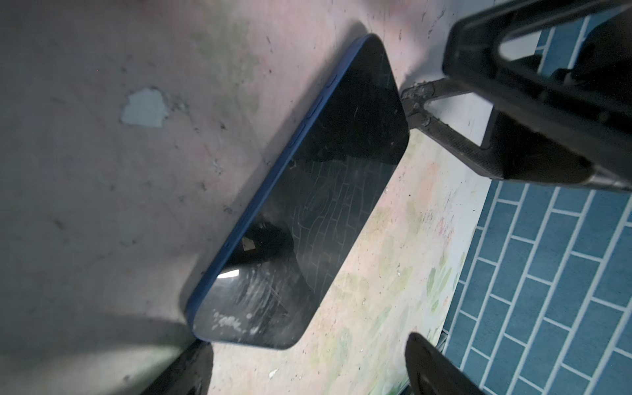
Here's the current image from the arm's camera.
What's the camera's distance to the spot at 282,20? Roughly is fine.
8cm

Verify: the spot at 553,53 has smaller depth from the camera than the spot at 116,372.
No

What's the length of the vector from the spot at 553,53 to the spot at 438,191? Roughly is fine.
44cm

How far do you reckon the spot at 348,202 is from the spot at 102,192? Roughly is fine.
10cm

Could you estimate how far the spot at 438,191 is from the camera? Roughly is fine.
25cm

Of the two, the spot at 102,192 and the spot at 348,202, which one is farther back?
The spot at 348,202

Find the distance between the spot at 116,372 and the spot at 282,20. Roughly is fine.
13cm

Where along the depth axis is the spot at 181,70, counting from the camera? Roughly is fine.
7cm

